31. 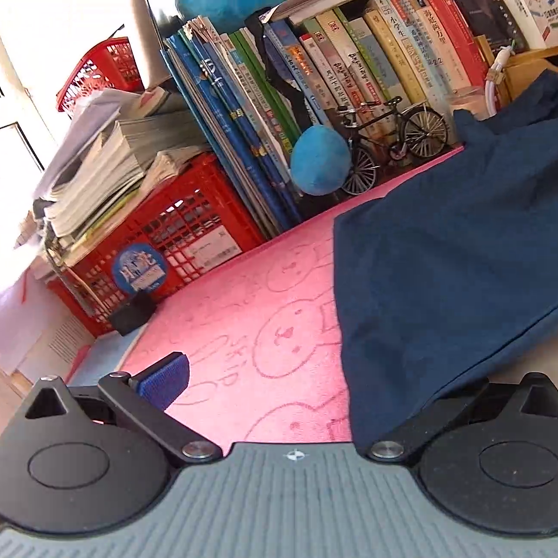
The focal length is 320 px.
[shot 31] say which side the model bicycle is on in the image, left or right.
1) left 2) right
2
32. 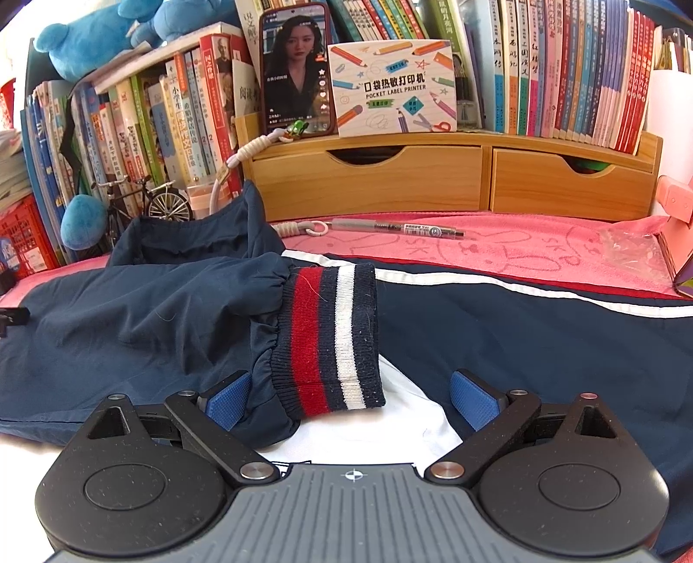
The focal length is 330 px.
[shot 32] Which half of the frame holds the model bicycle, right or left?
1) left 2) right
1
